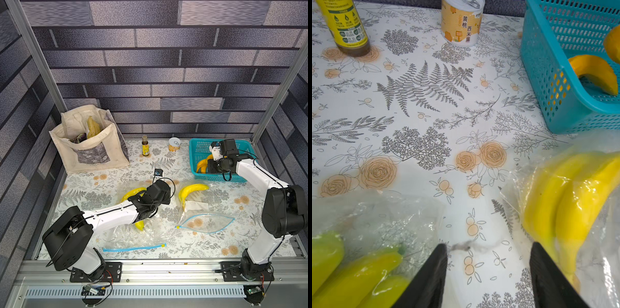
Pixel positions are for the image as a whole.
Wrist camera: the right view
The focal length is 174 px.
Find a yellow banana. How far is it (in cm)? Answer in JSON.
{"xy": [583, 191], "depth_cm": 15.8}
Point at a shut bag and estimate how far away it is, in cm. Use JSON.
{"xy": [386, 213], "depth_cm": 19.0}
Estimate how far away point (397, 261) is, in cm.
14.6
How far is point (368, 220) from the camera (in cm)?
18.3
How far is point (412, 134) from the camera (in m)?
0.237
